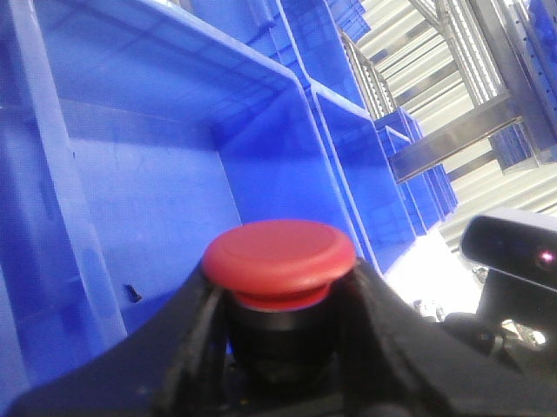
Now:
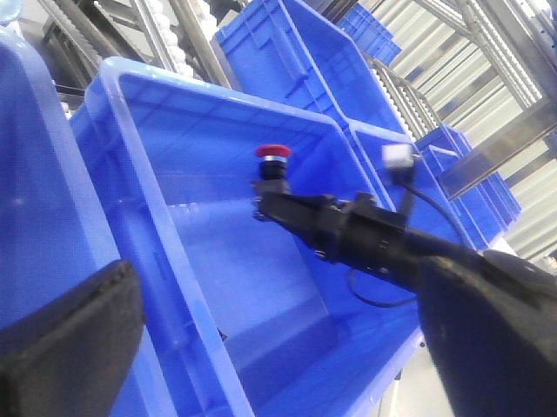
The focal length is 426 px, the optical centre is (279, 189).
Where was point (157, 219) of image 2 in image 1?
[48, 137]
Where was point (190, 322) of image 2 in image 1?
[77, 277]
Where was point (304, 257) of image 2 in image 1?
[243, 221]
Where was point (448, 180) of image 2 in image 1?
[399, 163]
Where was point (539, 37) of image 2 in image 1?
[512, 28]
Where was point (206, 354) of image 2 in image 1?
[93, 321]
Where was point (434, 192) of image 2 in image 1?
[385, 172]
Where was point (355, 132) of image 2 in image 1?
[316, 94]
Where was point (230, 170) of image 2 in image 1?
[172, 113]
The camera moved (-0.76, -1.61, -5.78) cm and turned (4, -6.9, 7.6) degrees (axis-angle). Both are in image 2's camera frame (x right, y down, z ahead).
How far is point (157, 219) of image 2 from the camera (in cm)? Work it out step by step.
In image 1: (48, 137)
Lens distortion: small
With the camera's turn undone = (48, 137) rotated by (-4, 6.9, -7.6) degrees = (109, 195)
Disparity in x = 109 − 157 = -48 px
Pixels from centre = 109 − 279 = -170 px
Depth = (focal length × move right − pixels from centre × move ahead) ÷ disparity = (426 × (-0.76) − (-170) × (-5.78)) ÷ (-48) = (-323.76 − 982.6) ÷ (-48) = -1306.36 ÷ (-48) = 27.2 cm
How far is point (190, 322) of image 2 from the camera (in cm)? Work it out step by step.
In image 1: (77, 277)
Lens distortion: small
With the camera's turn undone = (77, 277) rotated by (-4, 6.9, -7.6) degrees = (148, 326)
Disparity in x = 148 − 190 = -42 px
Pixels from centre = 148 − 279 = -131 px
Depth = (focal length × move right − pixels from centre × move ahead) ÷ disparity = (426 × (-0.76) − (-131) × (-5.78)) ÷ (-42) = (-323.76 − 757.18) ÷ (-42) = -1080.94 ÷ (-42) = 25.7 cm
